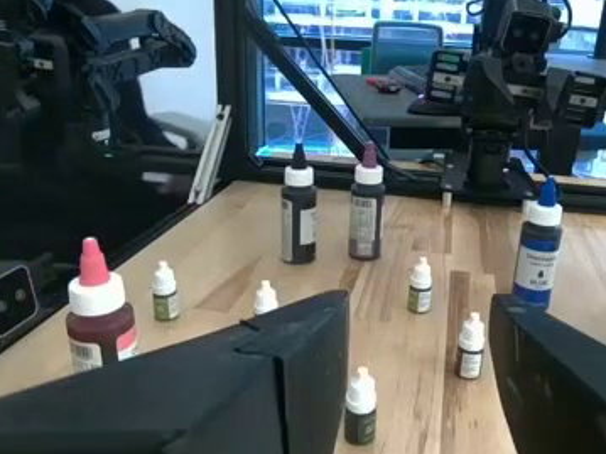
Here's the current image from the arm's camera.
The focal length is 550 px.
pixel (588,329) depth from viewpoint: 430 mm
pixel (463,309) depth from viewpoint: 466 mm
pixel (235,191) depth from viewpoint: 751 mm
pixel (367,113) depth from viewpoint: 995 mm
